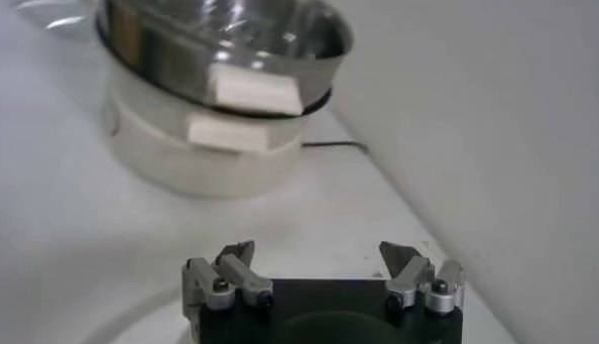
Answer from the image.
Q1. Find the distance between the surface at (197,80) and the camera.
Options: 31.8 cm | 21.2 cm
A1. 31.8 cm

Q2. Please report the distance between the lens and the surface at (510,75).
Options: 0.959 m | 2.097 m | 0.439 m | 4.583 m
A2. 0.439 m

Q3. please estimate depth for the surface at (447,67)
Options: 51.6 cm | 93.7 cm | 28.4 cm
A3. 51.6 cm

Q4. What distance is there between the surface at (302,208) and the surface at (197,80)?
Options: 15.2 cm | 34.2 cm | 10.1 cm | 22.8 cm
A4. 22.8 cm

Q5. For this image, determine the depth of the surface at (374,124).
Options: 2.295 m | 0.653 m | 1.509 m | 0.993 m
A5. 0.653 m

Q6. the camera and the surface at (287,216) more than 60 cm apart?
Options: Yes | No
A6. No

